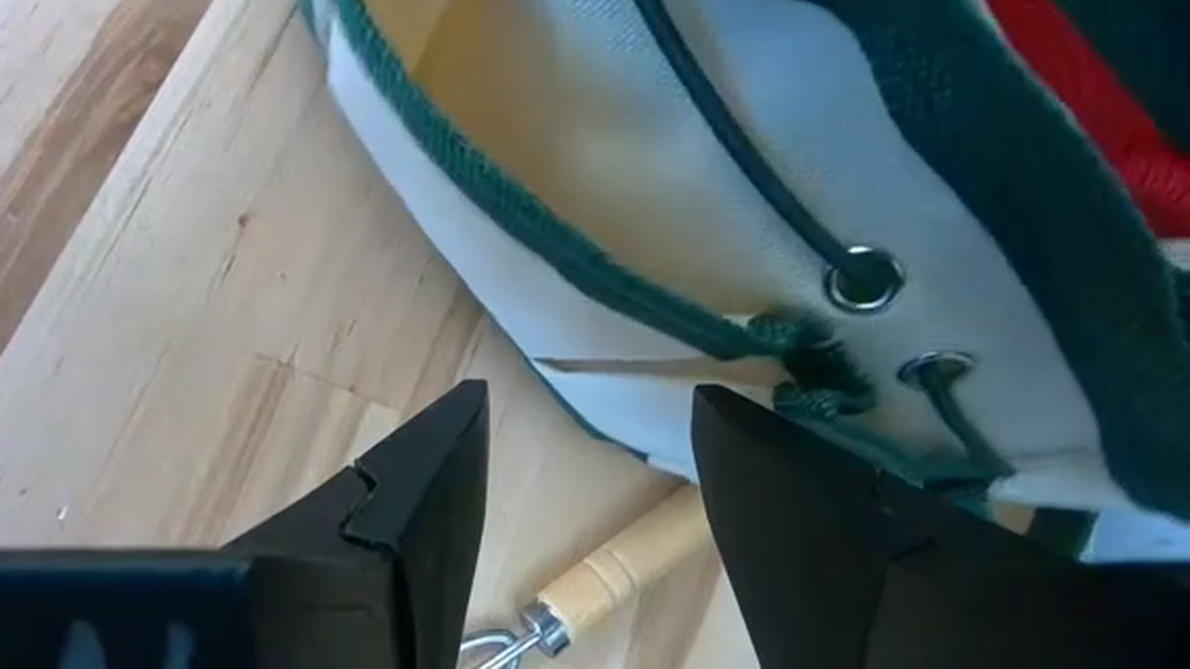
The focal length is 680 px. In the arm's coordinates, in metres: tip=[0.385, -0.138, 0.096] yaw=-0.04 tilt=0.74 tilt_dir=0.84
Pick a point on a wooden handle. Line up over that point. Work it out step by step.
Wooden handle: pixel (663, 536)
Spot straight below the gripper: (404, 423)
Gap right in the image ≈ 0.081 m
Gap up in the image ≈ -0.034 m
Image right, in the arm's axes = (cos(yaw), sin(yaw)) = (cos(-0.04), sin(-0.04)) = (0.999, -0.040)
Image up, in the arm's axes = (-sin(yaw), cos(yaw)) = (0.040, 0.999)
Move = gap right × image right + gap up × image up = 0.081 × (0.999, -0.040) + (-0.034) × (0.040, 0.999) = (0.080, -0.037) m
Goal = tip + move = (0.385, -0.138) + (0.080, -0.037) = (0.465, -0.175) m
Length of the move = √(0.080² + (-0.037)²) = 0.088 m
Lined up before the move (within 0.02 m)? 0.088 ≥ 0.02, so no
